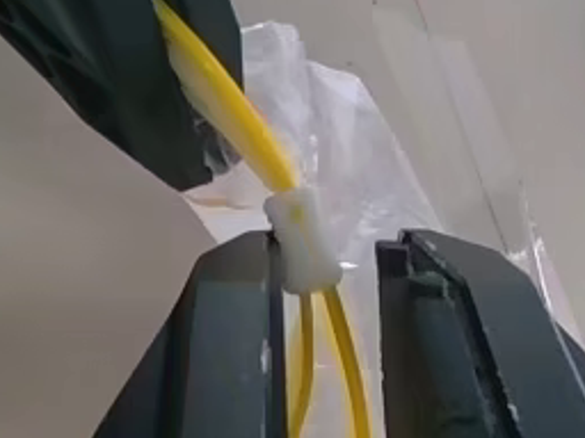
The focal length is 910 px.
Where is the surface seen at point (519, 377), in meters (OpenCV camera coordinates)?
(0.017, 0.012, 0.069)

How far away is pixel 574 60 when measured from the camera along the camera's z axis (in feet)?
1.424

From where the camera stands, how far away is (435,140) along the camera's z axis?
0.308 meters

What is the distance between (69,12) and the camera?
0.107m

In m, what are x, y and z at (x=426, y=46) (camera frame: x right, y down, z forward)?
(0.049, -0.063, 0.331)

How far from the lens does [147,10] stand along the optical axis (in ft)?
0.356

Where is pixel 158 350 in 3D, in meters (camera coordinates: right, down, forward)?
(-0.011, 0.011, 0.075)

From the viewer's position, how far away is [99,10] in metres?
0.106

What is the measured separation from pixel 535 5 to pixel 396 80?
154 millimetres

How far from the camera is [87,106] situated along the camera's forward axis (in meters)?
0.118

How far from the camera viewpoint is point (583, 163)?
39.0 centimetres

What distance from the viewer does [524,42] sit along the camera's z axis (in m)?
0.399

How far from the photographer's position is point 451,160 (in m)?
0.310
